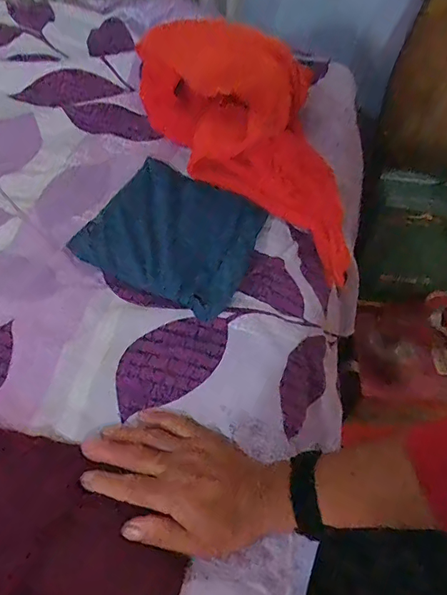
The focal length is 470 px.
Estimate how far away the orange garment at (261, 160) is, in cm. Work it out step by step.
Edges: (148, 31), (341, 286)
True span ≈ 41.3 cm
Apparent span = sqrt((341 - 148)^2 + (286 - 31)^2) = 320 px
Depth = focal length * true span / apparent span = 470 * 41.3 / 320 = 60.7 cm
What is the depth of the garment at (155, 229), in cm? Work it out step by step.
Edges: (80, 228), (230, 303)
True span ≈ 19.2 cm
Apparent span = sqrt((230 - 80)^2 + (303 - 228)^2) = 168 px
Depth = focal length * true span / apparent span = 470 * 19.2 / 168 = 53.7 cm
